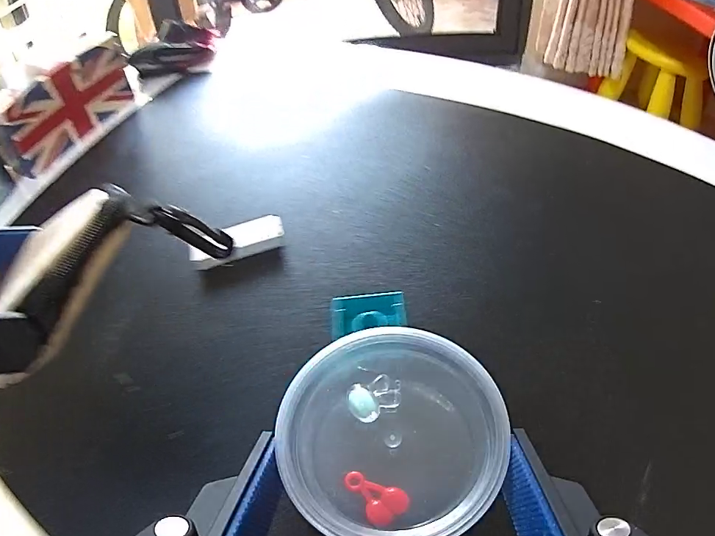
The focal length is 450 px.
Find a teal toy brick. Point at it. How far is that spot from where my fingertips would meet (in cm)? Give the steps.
Where the fingertips would meet: pixel (393, 454), depth: about 12.9 cm
Teal toy brick: pixel (367, 310), depth: about 21.7 cm
Forward = object depth - fingertip depth = 21.7 - 12.9 = 8.8 cm
Right of the fingertips: about -1.1 cm
Down from the fingertips: about -4.6 cm
Straight-line distance = sqrt(forward^2 + right^2 + down^2) = sqrt(8.8^2 + (-1.1)^2 + (-4.6)^2) = 10.0 cm
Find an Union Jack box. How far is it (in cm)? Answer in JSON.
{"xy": [73, 103], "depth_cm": 36.2}
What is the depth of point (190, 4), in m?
1.095
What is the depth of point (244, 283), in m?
0.258
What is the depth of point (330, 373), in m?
0.119
